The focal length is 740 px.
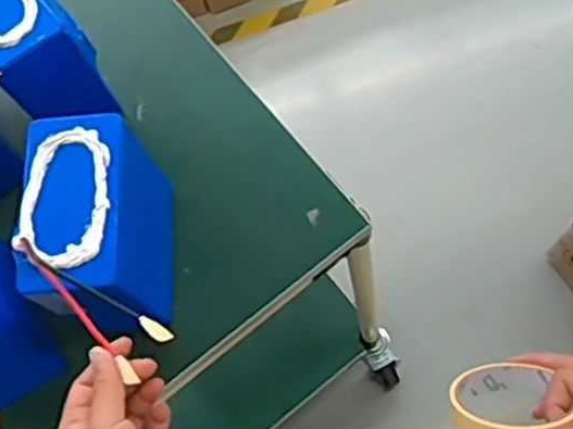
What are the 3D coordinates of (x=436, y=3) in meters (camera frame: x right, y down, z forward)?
(0.319, -0.450, 1.548)

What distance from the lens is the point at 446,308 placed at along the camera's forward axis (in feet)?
5.67

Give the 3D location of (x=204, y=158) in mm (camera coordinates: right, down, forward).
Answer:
(-78, -55, 731)

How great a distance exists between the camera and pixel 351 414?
1.31 meters

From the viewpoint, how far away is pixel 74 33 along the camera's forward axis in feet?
2.14

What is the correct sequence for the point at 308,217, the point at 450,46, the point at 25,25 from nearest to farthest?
the point at 25,25 → the point at 308,217 → the point at 450,46

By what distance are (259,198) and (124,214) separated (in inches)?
6.48

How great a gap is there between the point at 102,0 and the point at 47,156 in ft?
0.89

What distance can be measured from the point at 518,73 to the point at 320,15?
0.45 metres

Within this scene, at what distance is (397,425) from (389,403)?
4.2 centimetres

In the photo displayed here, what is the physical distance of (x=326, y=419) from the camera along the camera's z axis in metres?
1.30

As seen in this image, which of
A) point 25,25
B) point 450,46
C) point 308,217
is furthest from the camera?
point 450,46

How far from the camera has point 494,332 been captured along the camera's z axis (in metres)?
1.69

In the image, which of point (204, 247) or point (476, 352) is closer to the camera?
point (204, 247)

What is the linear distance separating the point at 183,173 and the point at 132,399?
269mm

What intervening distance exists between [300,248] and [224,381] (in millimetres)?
549

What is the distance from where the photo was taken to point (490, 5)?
5.002 ft

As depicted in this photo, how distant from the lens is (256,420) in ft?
3.86

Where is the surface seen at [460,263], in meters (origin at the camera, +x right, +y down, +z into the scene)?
(0.410, 0.116, 1.716)

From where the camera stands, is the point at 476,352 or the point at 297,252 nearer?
the point at 297,252

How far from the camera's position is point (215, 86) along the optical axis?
29.55 inches

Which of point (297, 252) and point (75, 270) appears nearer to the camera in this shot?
point (75, 270)

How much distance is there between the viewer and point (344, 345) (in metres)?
1.20
